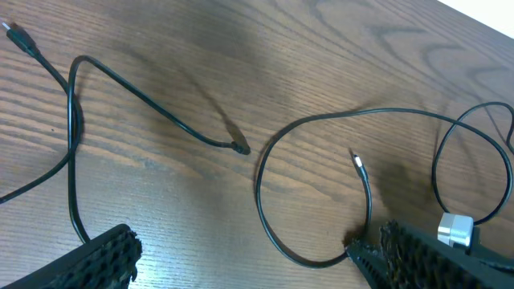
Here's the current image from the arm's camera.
What translation of the gripper, in its own frame, lands the fingertips on the black USB plug at (18, 35)?
A: right 214 millimetres, down 58 millimetres, forward 178 millimetres B: left 214 millimetres, down 58 millimetres, forward 178 millimetres C: right 214 millimetres, up 58 millimetres, forward 178 millimetres D: left 214 millimetres, up 58 millimetres, forward 178 millimetres
-> D
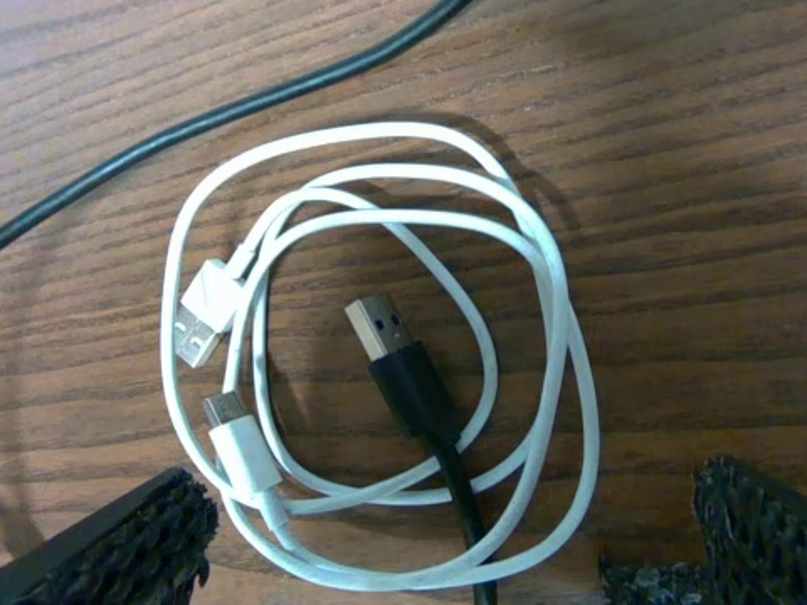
What translation of the gripper, in its own frame, lands the fingertips on the black USB plug at (402, 368)?
-> Left 9 millimetres, up 9 millimetres, forward 26 millimetres
